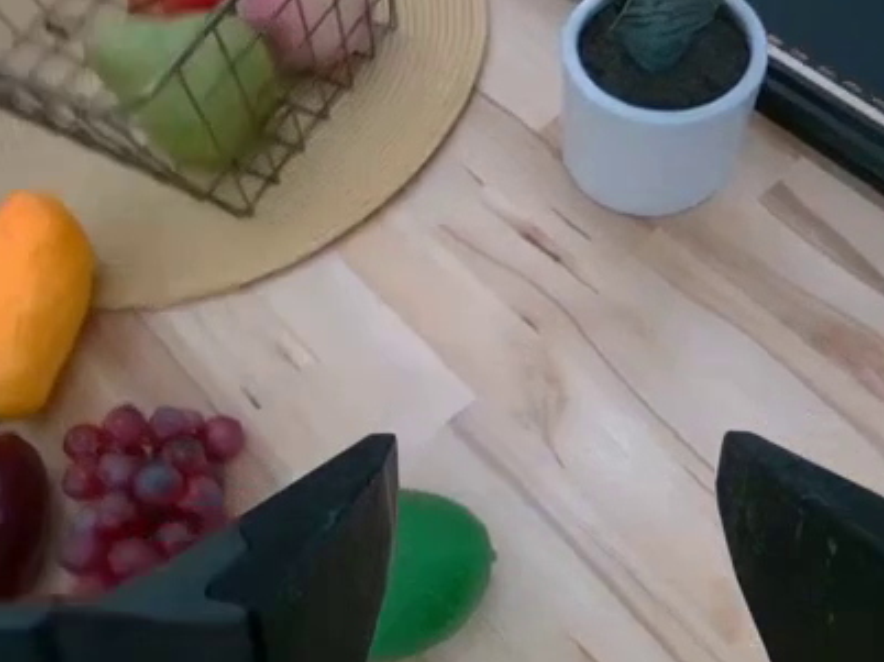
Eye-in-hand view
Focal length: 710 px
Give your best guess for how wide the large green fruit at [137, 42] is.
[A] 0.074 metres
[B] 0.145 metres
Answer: A
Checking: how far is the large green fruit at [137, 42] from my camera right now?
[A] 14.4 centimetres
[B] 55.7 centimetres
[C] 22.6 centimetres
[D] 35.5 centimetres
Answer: D
